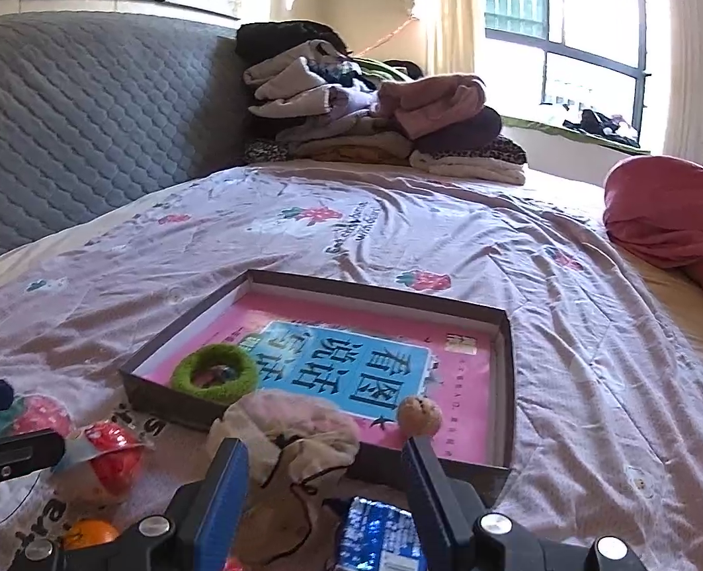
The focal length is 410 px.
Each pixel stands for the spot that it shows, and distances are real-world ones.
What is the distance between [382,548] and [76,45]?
1.14 m

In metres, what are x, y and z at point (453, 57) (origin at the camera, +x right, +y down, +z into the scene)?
(0.671, -1.507, 2.302)

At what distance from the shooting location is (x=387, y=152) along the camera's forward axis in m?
1.34

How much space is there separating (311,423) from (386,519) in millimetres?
71

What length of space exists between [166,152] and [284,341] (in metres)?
0.95

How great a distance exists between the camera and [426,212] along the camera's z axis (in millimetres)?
780

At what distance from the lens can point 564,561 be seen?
2.43 inches

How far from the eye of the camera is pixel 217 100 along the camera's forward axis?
1273 mm

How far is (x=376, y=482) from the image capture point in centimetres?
23.9

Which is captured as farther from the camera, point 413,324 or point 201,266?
point 201,266

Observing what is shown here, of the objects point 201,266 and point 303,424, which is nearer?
point 303,424

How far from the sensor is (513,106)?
2896mm

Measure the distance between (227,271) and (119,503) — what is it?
13.85 inches

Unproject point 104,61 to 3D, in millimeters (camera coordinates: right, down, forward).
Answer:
(-620, -617, 802)

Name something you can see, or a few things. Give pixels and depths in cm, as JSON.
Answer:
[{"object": "cloth pouch", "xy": [289, 443], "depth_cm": 20.9}]

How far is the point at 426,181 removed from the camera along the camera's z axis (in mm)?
1041

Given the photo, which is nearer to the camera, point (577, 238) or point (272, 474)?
point (272, 474)

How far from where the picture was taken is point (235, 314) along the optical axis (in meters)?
0.44
